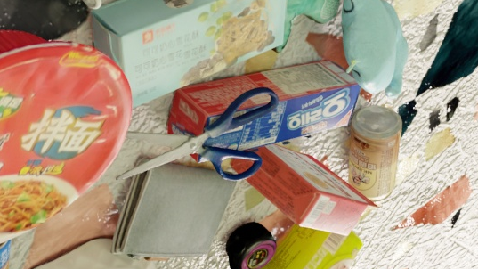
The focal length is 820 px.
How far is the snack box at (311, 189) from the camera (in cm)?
88.3
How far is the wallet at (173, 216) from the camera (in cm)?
83.3
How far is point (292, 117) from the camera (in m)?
0.787
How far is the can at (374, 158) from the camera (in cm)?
98.8
